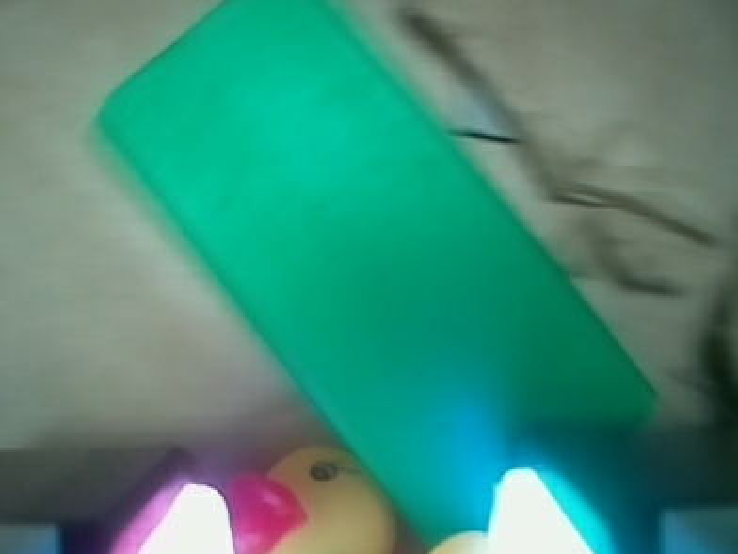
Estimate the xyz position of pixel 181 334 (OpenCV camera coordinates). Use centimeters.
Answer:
(-2.2, 0.7, 7.4)

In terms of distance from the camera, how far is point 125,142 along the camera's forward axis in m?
0.060

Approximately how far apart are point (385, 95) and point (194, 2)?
1.23 inches

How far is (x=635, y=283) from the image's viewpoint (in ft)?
0.247

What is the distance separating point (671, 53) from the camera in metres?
0.076

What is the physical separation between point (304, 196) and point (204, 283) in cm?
2.0

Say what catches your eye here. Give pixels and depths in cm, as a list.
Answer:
- block [362,277]: 6.2 cm

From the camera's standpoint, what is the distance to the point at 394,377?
0.062 m

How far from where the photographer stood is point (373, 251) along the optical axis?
62 millimetres

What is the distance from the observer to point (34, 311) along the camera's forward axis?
7.3 centimetres

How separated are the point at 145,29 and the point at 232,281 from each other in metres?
0.037

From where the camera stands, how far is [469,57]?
7.4 cm

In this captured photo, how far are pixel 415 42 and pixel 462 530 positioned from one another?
0.183 feet

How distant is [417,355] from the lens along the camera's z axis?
6.2 cm

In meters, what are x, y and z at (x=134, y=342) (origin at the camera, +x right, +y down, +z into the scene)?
(-0.028, 0.008, 0.073)
